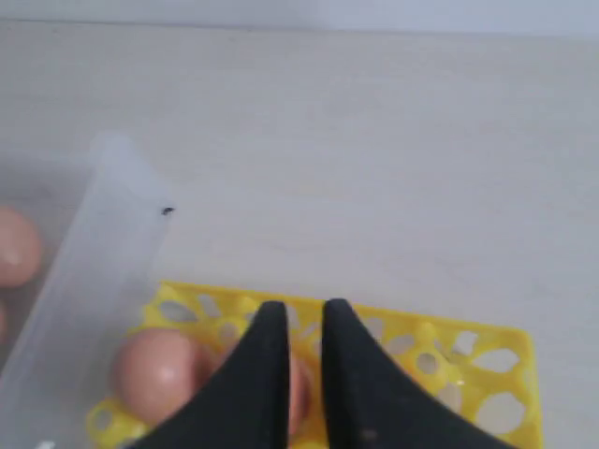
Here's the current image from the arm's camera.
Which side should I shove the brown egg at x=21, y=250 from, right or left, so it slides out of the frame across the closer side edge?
right
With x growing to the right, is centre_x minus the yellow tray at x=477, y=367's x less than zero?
yes
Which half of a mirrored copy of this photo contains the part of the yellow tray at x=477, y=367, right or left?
left
